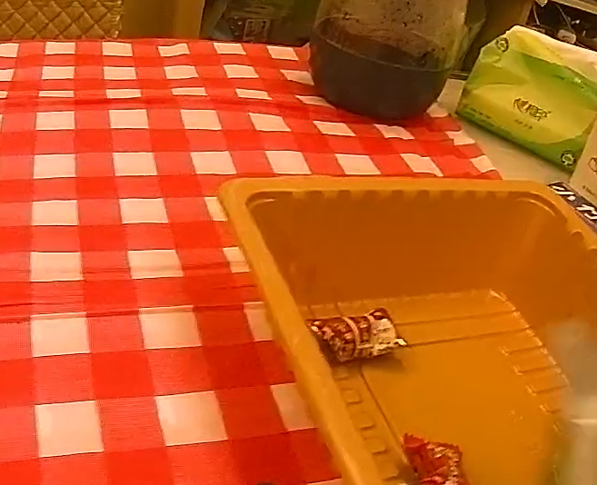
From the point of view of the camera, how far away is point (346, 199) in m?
0.35

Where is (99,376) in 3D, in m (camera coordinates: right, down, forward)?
(-0.092, 0.060, 0.299)

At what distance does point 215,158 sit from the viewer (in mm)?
474

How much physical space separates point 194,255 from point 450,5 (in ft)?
1.03

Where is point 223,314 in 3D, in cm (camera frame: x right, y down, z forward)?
(-3.9, 3.7, 34.7)

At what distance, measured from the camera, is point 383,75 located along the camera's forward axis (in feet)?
1.81

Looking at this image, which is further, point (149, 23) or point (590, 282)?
point (149, 23)

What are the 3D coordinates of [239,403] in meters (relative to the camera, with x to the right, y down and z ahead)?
(-0.027, 0.073, 0.303)

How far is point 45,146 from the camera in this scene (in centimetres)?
44.9

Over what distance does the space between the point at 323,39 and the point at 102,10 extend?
0.72 meters

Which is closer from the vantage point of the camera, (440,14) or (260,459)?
(260,459)

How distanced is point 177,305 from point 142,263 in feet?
0.13

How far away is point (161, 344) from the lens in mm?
323

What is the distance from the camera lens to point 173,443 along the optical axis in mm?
277

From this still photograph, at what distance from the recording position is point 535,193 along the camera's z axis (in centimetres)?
39.6

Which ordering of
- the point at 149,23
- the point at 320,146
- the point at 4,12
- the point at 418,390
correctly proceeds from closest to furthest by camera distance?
the point at 418,390
the point at 320,146
the point at 4,12
the point at 149,23

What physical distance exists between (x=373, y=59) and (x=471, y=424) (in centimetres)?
33.3

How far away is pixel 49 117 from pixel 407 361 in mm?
319

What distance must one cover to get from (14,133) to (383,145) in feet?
0.94

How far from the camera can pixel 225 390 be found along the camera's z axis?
30.8cm

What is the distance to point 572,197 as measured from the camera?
48.8cm

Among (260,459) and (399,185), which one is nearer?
(260,459)

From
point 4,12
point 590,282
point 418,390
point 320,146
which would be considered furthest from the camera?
point 4,12
